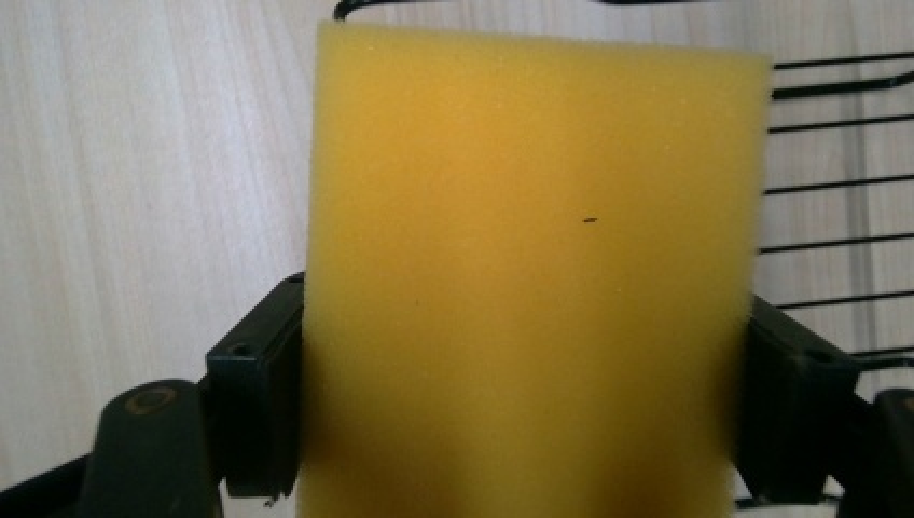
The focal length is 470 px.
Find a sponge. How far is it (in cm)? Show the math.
Location: (529, 268)
Edges: (308, 269), (749, 295)
Size in the image = sqrt((749 - 308)^2 + (295 - 269)^2) = 442 px
Actual size ≈ 6.2 cm
Distance = focal length * actual size / size in the image = 470 * 6.2 / 442 = 6.6 cm
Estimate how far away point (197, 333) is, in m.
0.169
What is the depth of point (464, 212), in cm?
6.0
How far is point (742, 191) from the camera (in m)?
0.063
